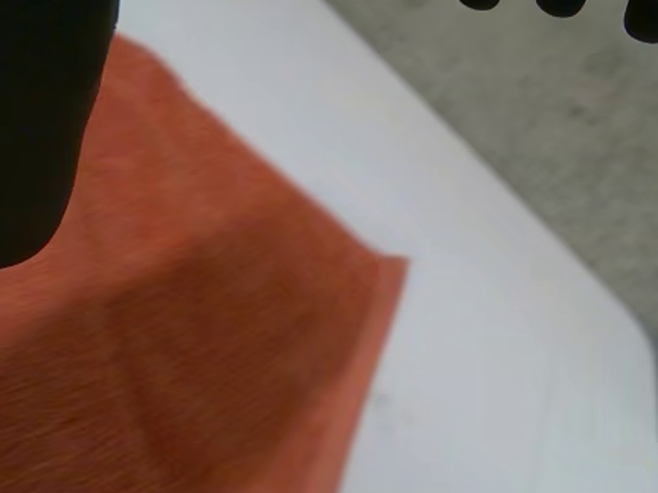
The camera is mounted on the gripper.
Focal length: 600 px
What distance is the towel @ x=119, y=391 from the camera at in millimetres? 240 millimeters
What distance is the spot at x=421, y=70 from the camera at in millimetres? 633 millimeters
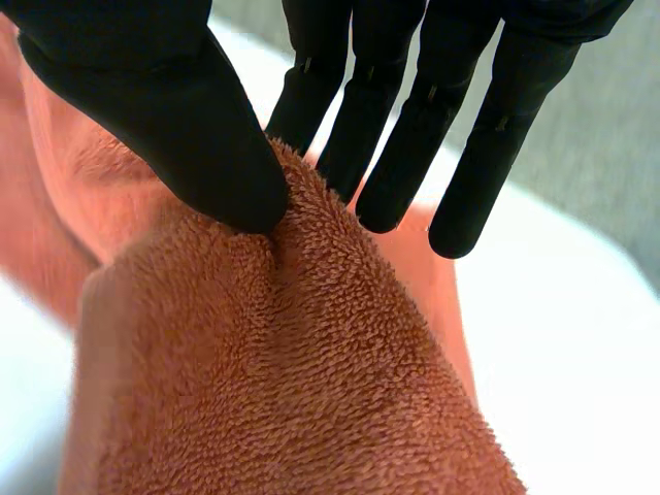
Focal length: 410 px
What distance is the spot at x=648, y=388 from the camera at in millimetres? 290 millimeters
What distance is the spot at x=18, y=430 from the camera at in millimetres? 212 millimeters
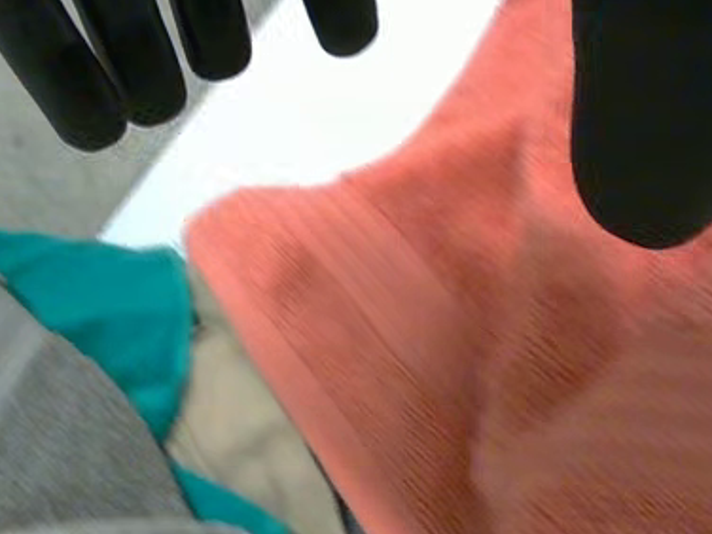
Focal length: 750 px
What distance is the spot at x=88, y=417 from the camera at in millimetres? 273 millimeters
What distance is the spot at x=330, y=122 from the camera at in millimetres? 513 millimeters
